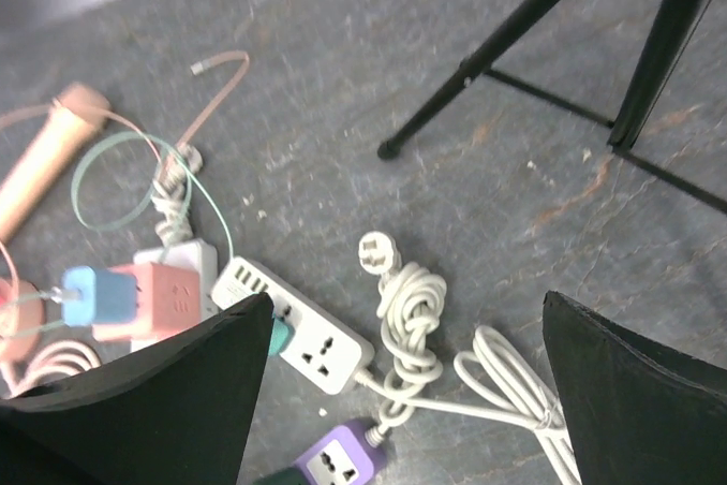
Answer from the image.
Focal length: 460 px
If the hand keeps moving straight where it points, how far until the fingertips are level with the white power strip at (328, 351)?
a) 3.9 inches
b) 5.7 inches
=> a
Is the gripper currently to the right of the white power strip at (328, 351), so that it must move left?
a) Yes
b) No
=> a
